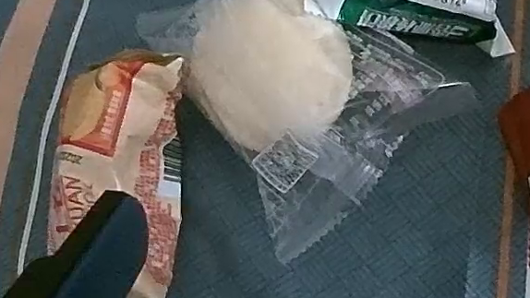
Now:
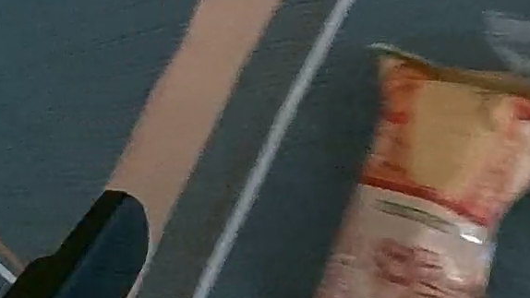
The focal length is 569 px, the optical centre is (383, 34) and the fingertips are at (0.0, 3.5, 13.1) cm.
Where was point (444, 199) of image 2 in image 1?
[76, 140]
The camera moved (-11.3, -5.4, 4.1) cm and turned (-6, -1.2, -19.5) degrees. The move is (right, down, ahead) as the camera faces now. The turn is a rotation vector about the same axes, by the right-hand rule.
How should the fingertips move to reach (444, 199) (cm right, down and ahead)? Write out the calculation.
Match in image 1: (76, 140)
Lens distortion: too large to triangulate
Depth by eye ≈ 12.4 cm
Right of the camera = (x − centre x) × depth ÷ focal length = (444 − 383) × 12.4 ÷ 569 = 1.3 cm
Down from the camera = (y − centre y) × depth ÷ focal length = (199 − 34) × 12.4 ÷ 569 = 3.6 cm
Offset = (right, down, depth) − fingertips = (1.3, 3.6, 12.4) − (0.0, 3.5, 13.1) = (1.3, 0.1, -0.7) cm
Would the fingertips close on that exact spot? yes
